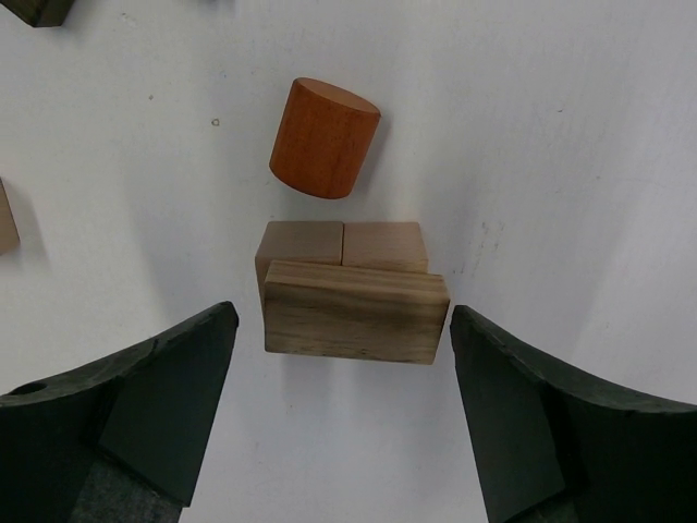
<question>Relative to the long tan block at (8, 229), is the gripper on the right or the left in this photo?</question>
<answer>right</answer>
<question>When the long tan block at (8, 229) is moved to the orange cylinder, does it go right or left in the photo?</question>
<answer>right</answer>
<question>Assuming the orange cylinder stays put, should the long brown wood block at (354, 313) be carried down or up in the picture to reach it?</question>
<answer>up</answer>
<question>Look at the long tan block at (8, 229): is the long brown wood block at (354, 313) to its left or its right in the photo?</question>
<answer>right</answer>
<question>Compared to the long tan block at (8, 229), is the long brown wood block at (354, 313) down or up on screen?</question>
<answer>down</answer>
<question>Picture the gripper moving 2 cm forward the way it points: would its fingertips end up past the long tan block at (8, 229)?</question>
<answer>no</answer>
